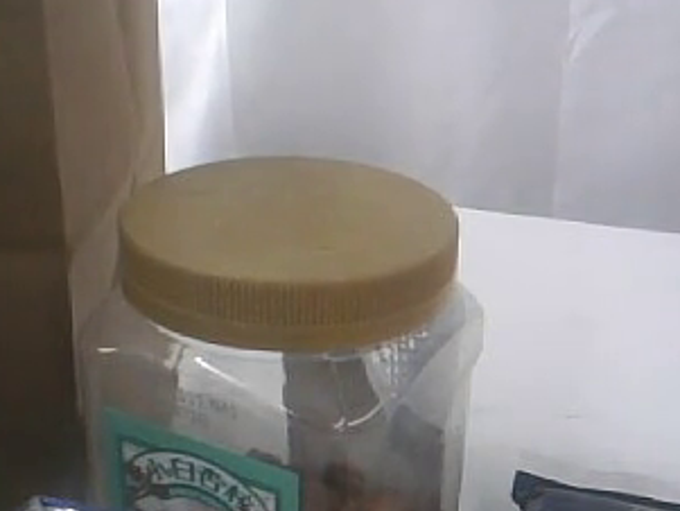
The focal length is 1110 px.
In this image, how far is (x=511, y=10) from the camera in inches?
29.98

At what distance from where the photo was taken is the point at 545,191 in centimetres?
80.7

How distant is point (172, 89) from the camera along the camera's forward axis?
33.66 inches

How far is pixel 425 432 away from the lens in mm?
307

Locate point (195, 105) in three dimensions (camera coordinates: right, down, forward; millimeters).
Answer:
(-108, -112, 852)

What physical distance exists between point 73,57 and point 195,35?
1.757 ft

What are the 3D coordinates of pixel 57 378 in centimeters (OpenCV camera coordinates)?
(-8.8, 3.9, 35.2)

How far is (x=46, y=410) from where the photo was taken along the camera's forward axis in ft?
1.175

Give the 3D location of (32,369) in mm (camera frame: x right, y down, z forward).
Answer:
(-95, 36, 350)

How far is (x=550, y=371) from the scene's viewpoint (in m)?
0.557

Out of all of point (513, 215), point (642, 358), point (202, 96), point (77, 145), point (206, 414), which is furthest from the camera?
point (202, 96)

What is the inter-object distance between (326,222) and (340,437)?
0.059m

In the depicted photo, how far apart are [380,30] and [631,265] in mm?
248

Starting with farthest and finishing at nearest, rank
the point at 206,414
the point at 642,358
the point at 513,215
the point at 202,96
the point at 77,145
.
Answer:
the point at 202,96, the point at 513,215, the point at 642,358, the point at 77,145, the point at 206,414

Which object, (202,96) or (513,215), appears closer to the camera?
(513,215)

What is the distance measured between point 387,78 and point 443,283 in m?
0.529

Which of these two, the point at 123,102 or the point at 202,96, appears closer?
the point at 123,102

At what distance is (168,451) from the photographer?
29.6cm

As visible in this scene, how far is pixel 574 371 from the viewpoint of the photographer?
557mm

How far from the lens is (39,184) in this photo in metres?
0.322

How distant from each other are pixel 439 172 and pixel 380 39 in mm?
105

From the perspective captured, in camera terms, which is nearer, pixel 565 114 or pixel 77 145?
pixel 77 145

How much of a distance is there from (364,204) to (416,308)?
0.142ft
